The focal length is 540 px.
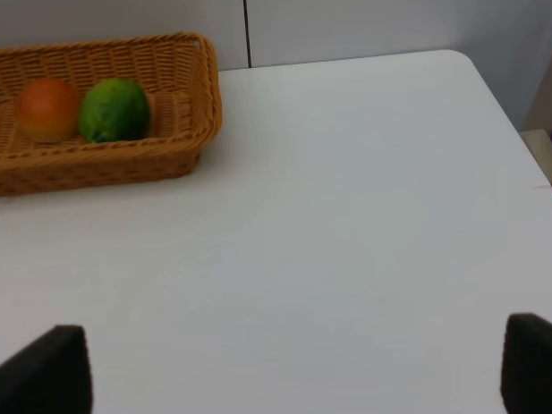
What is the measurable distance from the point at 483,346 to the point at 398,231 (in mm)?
119

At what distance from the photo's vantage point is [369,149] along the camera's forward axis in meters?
0.543

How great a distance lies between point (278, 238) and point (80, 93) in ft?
0.906

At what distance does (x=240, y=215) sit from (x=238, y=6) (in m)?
0.255

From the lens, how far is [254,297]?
42.3cm

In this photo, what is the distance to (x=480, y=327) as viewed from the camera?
0.397 meters

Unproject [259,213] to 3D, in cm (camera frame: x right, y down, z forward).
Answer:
(-1.5, 0.6, 48.7)

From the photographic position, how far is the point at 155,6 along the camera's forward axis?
0.588 m

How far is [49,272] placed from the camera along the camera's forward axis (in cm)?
44.7

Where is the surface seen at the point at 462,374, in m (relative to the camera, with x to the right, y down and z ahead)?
(0.128, 0.115, 0.373)

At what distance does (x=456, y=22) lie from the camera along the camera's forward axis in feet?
2.112

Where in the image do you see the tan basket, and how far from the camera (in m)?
(99,167), 0.486 m

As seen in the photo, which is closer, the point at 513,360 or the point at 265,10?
the point at 513,360

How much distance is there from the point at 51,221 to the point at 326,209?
9.72 inches

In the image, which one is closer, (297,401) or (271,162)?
(297,401)

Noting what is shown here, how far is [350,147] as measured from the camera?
21.54 inches

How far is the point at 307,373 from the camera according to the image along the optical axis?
0.377 m

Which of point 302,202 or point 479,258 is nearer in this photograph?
point 479,258
